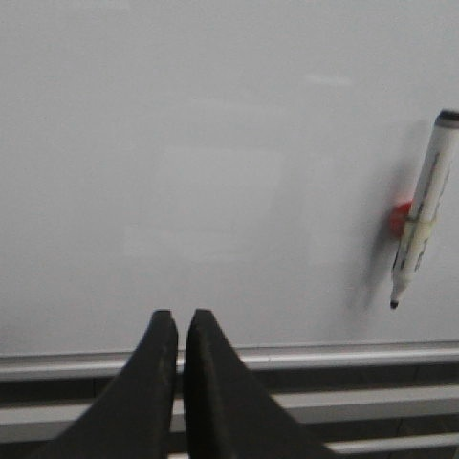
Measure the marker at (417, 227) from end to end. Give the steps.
True size ≈ 13.2 cm
Edges: (394, 307), (453, 110)
Apparent size = √((453 − 394)² + (307 − 110)²) = 206 px
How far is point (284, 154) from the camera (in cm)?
28.7
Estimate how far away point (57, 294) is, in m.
0.299
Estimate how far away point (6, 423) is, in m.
0.328
